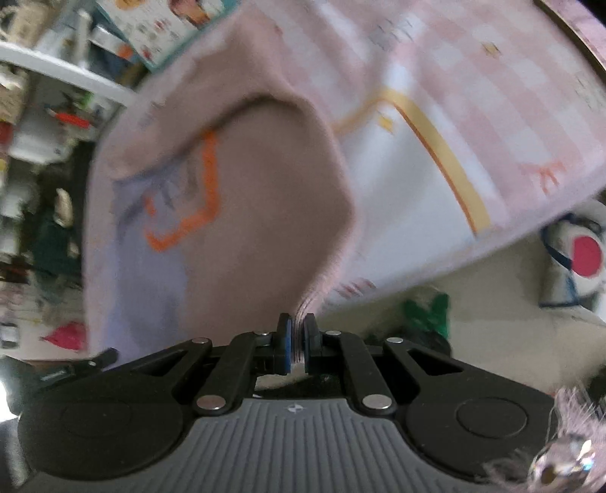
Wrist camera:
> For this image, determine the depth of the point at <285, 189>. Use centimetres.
19.9 centimetres.
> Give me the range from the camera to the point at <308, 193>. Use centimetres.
18.6 centimetres.
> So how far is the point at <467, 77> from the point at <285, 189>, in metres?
0.169 metres.
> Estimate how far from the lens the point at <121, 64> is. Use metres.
0.495 metres.
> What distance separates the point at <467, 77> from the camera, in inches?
6.0 inches.
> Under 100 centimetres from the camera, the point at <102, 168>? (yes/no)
Yes.
